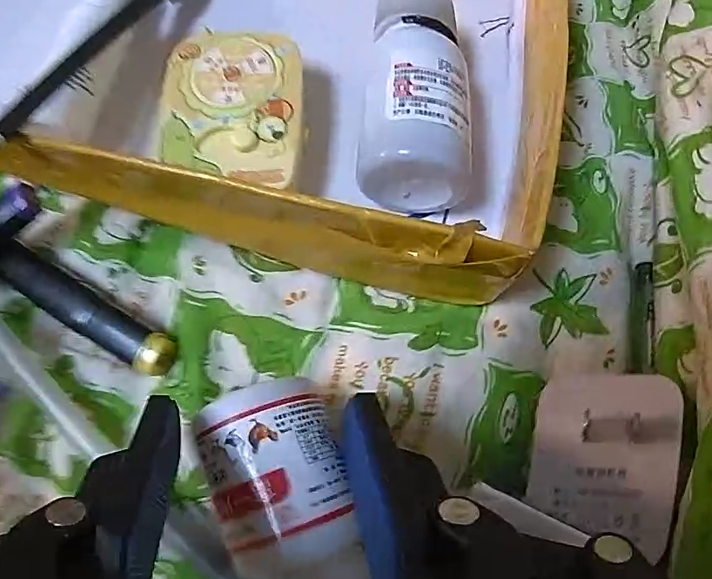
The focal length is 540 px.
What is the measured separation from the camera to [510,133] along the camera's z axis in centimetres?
17.9

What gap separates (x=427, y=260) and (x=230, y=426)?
2.44 inches

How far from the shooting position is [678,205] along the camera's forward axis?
0.426ft

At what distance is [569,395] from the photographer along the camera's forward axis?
0.128m

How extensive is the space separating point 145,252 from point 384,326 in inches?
3.11

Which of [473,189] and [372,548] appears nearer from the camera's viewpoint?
[372,548]

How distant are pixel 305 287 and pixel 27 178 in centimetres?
10.6

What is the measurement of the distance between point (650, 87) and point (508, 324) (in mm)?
119

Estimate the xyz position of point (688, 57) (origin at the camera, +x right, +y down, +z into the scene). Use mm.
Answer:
(106, -68, 131)

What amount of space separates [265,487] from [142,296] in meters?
0.078

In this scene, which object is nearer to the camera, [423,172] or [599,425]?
[599,425]

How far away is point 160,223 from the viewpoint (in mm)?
165

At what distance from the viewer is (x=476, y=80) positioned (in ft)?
0.614

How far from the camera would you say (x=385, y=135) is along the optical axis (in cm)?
14.4

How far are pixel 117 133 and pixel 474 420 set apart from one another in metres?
0.157

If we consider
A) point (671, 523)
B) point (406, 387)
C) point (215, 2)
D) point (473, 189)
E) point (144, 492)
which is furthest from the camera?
point (215, 2)

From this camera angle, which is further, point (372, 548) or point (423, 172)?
point (423, 172)

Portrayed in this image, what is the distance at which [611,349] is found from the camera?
0.150 m

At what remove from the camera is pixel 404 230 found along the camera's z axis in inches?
4.96

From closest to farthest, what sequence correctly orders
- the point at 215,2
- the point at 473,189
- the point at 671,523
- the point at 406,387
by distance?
the point at 671,523 → the point at 406,387 → the point at 473,189 → the point at 215,2

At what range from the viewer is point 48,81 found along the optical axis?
0.138m

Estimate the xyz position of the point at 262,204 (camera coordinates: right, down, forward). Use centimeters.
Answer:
(-2.3, -2.1, 13.0)

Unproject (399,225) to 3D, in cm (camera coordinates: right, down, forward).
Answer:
(1.0, -1.5, 12.5)
